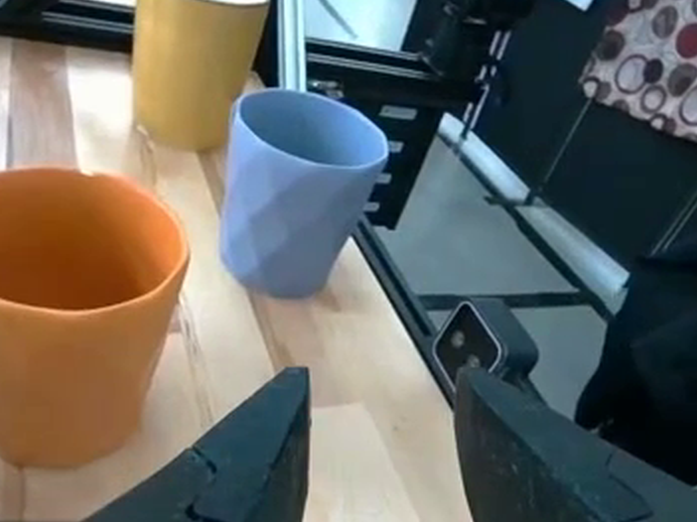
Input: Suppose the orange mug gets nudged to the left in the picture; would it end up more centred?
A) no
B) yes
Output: A
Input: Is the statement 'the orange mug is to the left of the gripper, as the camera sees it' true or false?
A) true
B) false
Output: A
